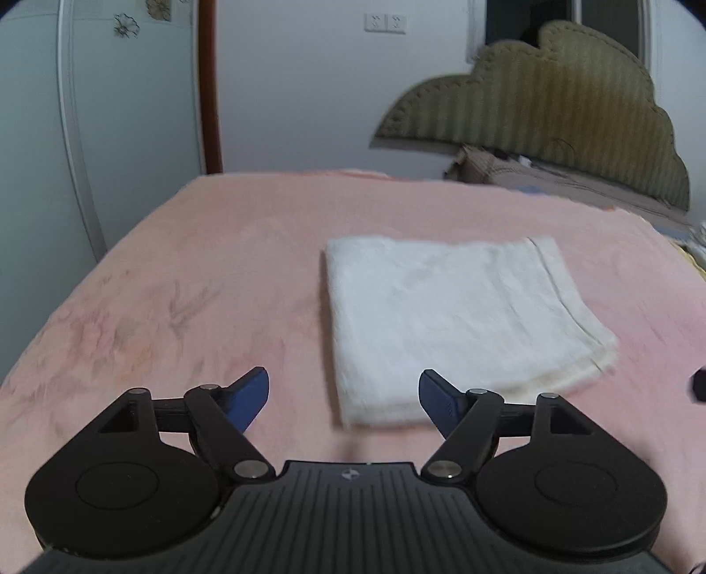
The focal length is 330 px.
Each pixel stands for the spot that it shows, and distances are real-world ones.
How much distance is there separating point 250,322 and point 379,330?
12.8cm

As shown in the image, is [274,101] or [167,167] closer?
[167,167]

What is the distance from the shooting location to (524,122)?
1.201 meters

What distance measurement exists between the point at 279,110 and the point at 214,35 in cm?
50.7

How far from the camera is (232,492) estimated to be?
5.6 cm

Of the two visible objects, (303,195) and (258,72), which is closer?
(303,195)

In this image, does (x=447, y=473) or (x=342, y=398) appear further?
(x=342, y=398)

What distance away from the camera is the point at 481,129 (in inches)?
49.22

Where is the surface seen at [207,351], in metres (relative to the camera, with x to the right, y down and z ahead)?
(-0.132, 0.048, 0.281)

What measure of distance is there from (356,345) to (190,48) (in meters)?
1.436

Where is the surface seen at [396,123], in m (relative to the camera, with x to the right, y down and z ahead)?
(0.193, -0.746, 1.274)

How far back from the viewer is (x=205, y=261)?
1.287 ft

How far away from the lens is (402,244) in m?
0.381

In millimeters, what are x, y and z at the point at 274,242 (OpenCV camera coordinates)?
(-105, -76, 436)

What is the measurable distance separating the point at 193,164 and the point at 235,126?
274 mm

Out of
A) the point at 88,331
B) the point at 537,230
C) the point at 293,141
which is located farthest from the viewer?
the point at 293,141

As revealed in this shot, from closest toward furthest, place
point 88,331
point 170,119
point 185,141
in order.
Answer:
point 88,331 → point 170,119 → point 185,141

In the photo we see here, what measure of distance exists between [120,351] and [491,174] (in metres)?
1.170

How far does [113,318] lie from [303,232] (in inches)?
11.05

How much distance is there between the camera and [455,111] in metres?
1.217

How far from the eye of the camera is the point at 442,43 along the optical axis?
1.062 m

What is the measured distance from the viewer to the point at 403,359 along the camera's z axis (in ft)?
0.786

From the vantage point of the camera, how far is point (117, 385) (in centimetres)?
23.3
